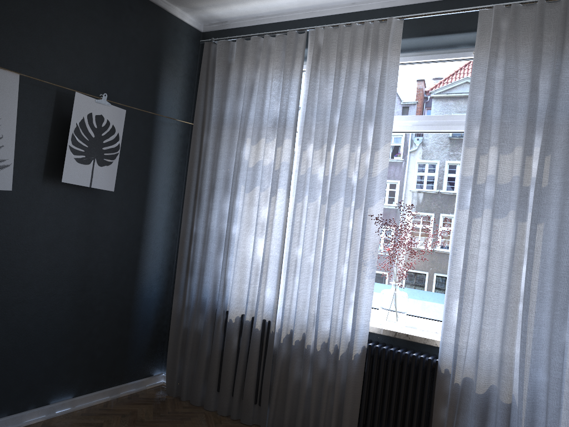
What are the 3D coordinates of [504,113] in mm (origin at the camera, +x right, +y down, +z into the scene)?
(1202, -587, 2688)

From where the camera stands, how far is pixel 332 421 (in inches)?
121

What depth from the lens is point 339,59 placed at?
10.6ft

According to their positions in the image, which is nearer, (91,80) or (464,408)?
(464,408)

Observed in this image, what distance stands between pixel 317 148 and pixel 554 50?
144 cm

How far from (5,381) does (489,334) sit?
9.24 feet

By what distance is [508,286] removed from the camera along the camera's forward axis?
8.70 ft

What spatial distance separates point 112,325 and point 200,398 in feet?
2.79

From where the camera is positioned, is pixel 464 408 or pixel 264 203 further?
pixel 264 203

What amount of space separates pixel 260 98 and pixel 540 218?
200 centimetres

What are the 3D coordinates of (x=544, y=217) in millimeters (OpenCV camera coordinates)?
(1354, -22, 2562)

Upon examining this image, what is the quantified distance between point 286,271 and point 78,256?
55.1 inches

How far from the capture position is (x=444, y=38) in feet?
10.3

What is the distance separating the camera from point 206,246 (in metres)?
3.76

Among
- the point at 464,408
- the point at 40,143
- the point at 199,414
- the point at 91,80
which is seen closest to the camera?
the point at 464,408

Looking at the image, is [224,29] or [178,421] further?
[224,29]

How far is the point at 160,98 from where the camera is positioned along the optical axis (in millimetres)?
3803

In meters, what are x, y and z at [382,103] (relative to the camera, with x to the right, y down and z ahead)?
(0.61, -0.73, 3.05)

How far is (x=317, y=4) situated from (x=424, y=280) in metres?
2.07

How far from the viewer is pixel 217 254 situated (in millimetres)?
3673

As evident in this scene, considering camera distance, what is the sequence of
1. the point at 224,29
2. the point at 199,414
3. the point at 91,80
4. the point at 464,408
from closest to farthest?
the point at 464,408, the point at 91,80, the point at 199,414, the point at 224,29

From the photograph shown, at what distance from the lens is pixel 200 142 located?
12.5 feet

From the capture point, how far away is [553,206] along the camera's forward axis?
101 inches
